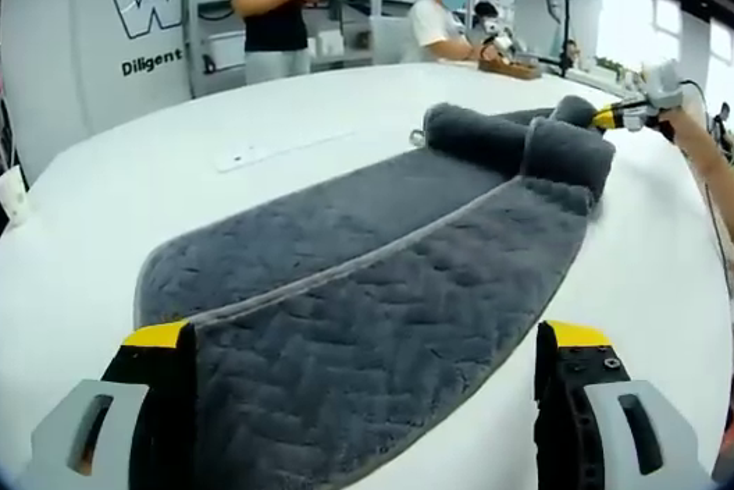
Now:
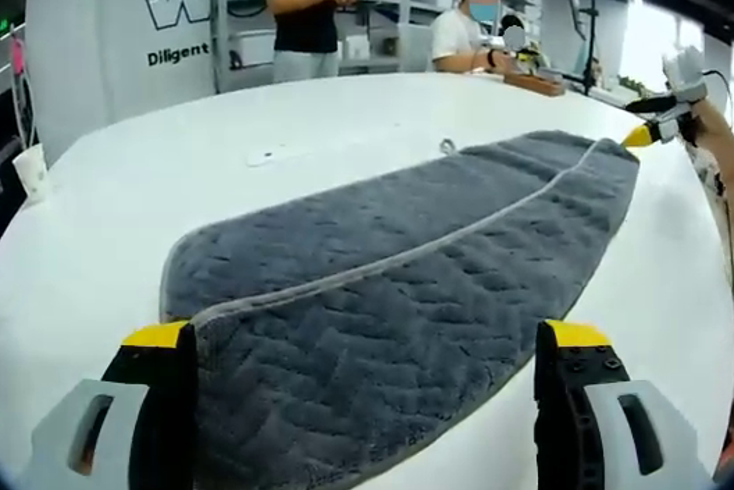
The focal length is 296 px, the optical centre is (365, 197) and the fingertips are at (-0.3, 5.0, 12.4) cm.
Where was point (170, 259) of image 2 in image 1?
[142, 274]
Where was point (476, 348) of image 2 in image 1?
[447, 350]
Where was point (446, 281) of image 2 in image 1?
[416, 280]
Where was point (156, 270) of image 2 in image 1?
[129, 286]
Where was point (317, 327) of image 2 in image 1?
[282, 336]
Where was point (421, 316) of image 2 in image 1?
[389, 319]
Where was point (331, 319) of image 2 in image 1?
[296, 327]
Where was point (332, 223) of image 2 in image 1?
[298, 226]
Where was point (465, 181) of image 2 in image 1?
[434, 173]
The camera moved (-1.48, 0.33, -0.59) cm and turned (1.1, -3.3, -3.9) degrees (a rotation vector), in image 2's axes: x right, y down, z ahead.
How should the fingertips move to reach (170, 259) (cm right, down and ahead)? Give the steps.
In image 1: (142, 274)
Lens distortion: too large to triangulate
Depth by eye ≈ 19.3 cm
Right of the camera ≈ -15.4 cm
Down from the camera ≈ 4.9 cm
From the fingertips = (right, down, depth) - fingertips = (-15.4, 4.9, 19.3) - (-0.3, 5.0, 12.4) = (-15.1, -0.1, 6.9) cm
Between the fingers? no
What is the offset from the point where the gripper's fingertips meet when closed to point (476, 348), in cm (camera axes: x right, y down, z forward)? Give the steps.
In image 1: (447, 350)
Lens distortion: too large to triangulate
Depth by eye ≈ 13.4 cm
Right of the camera ≈ 5.9 cm
Down from the camera ≈ 8.0 cm
From the fingertips = (right, down, depth) - fingertips = (5.9, 8.0, 13.4) - (-0.3, 5.0, 12.4) = (6.2, 3.0, 1.0) cm
Between the fingers? no
